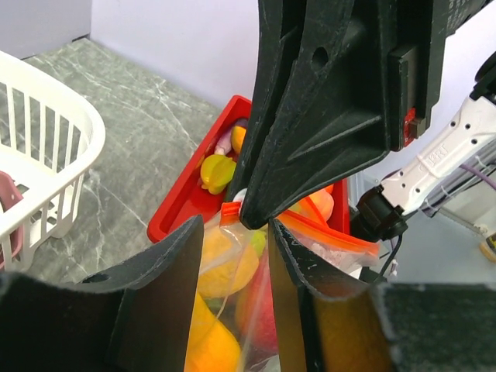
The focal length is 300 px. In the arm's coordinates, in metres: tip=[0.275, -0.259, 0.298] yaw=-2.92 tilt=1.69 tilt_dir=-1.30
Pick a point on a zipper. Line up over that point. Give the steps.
Zipper: at (329, 239)
Going straight down, the gripper lands at: (234, 224)
Offset right in the image: about 0.110 m
Offset up in the image: about 0.070 m (measured parallel to the ground, though from here the point appears below the landing spot)
Image right, in the arm's axes = (cos(yaw), sin(yaw)) = (cos(-2.92), sin(-2.92)) = (-0.976, -0.220)
Image up, in the arm's axes = (-sin(yaw), cos(yaw)) = (0.220, -0.976)
Move = offset right * image right + offset up * image up = 0.110 * (-0.976, -0.220) + 0.070 * (0.220, -0.976) = (-0.092, -0.093) m
Target = tip + move = (0.275, -0.259) + (-0.092, -0.093) = (0.183, -0.352) m
Length of the move = sqrt((-0.092)^2 + (-0.093)^2) = 0.131 m
Lined up already (within 0.02 m)? 0.131 >= 0.02, so no
